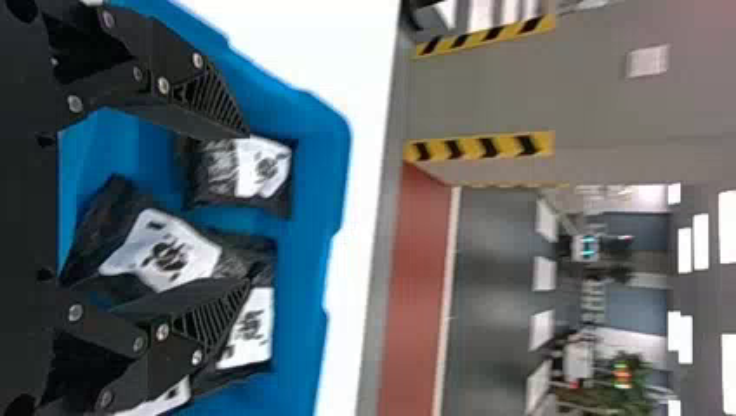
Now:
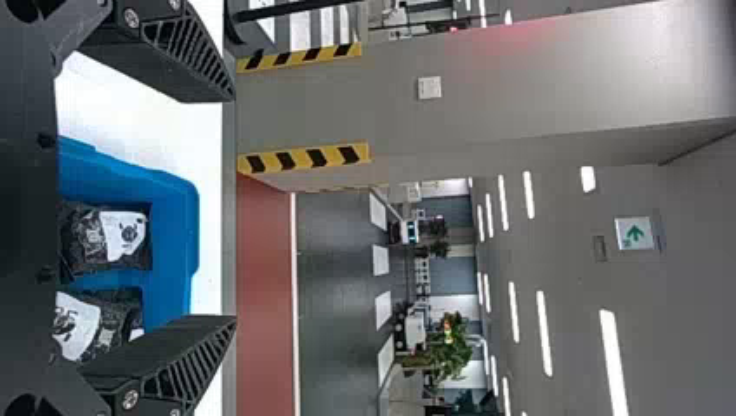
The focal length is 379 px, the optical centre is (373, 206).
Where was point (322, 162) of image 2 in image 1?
[493, 152]
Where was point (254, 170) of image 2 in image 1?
[419, 158]
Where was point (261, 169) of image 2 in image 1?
[427, 156]
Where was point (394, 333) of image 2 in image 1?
[552, 359]
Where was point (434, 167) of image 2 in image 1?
[634, 167]
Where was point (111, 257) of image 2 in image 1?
[241, 192]
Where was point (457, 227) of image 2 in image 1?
[647, 252]
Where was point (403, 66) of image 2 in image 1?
[609, 38]
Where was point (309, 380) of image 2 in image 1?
[451, 386]
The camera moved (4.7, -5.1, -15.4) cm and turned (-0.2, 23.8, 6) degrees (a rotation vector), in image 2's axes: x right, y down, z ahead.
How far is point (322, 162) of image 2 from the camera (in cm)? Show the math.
In image 1: (493, 152)
Lens distortion: small
Without the rotation = (493, 152) rotated by (0.2, -23.8, -6) degrees = (326, 149)
Shift in y = 149 - 162 = -13 px
Pixels from centre = 149 - 206 = -57 px
Depth = (focal length * move down - pixels from centre * move ahead) / shift = (379 * (-5.1) - (-57) * (-15.4)) / (-13) = (-1932.9 - 877.8) / (-13) = -2810.7 / (-13) = 216.2 cm
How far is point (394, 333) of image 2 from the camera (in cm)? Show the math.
In image 1: (552, 359)
Lens distortion: small
Without the rotation = (552, 359) rotated by (0.2, -23.8, -6) degrees = (396, 332)
Shift in x = 396 - 394 = 2 px, too small to triangulate
Depth by eye ~ 851.3 cm
